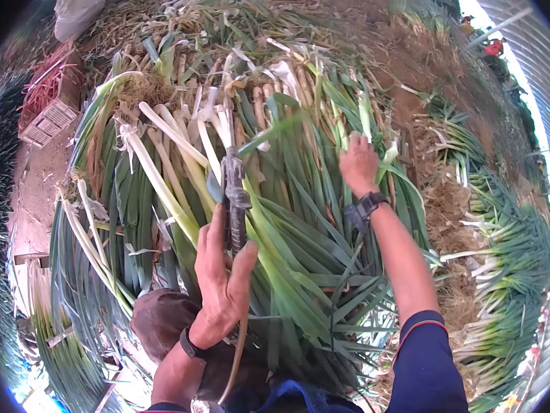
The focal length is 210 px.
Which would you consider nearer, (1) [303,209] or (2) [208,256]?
(2) [208,256]

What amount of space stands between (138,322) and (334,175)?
0.57 metres

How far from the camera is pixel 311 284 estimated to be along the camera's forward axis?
15.52 inches

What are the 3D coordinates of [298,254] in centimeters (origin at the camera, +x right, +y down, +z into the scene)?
(5.3, 10.9, 46.9)

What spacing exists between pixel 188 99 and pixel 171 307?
524mm

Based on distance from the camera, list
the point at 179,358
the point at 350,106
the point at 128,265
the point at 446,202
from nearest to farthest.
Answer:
the point at 179,358 → the point at 128,265 → the point at 350,106 → the point at 446,202

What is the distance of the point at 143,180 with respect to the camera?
0.44 meters

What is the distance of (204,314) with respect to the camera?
0.25m

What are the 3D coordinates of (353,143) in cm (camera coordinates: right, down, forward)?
(17.7, -14.3, 44.2)

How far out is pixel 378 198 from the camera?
351mm

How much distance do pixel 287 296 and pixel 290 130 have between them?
0.43 metres

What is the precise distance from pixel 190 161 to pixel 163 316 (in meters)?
0.33

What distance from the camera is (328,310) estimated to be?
38.2 cm

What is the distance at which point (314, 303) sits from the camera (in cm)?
37.7

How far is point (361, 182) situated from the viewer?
15.81 inches

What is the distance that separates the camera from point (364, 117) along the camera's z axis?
1.779 ft

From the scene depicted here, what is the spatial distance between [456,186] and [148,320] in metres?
1.44

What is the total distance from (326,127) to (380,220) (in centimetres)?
35.6

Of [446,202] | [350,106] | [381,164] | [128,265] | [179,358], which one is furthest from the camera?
[446,202]

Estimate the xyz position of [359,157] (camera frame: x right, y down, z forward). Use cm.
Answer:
(18.3, -10.6, 42.2)

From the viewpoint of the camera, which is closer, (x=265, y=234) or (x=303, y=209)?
(x=265, y=234)

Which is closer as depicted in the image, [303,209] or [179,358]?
[179,358]

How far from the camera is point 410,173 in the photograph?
761mm
